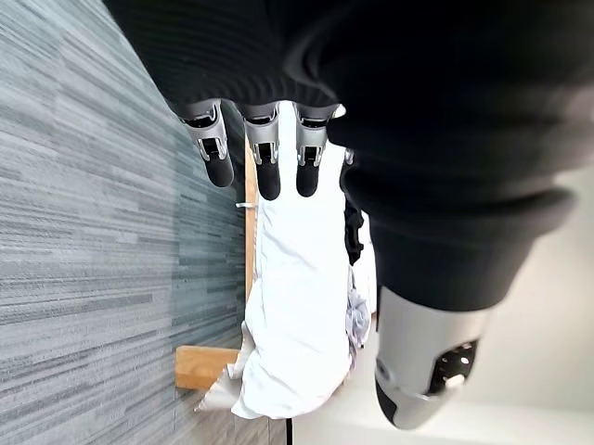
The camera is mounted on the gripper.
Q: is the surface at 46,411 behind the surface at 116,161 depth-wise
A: no
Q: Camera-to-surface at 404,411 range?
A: 0.089 meters
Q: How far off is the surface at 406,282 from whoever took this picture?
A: 0.071 meters
